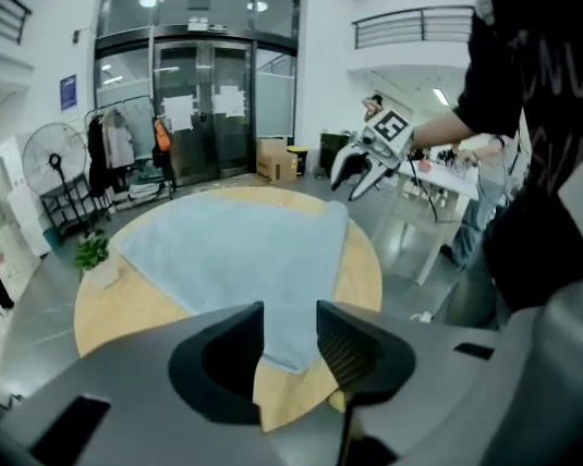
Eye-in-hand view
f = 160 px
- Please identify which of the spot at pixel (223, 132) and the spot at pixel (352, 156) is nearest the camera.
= spot at pixel (352, 156)
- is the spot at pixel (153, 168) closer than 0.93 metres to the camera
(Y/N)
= N
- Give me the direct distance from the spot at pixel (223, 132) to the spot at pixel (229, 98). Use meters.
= 0.61
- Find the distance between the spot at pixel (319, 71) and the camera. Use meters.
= 2.40
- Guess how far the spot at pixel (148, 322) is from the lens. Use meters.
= 0.16
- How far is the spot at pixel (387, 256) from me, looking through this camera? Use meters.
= 1.33
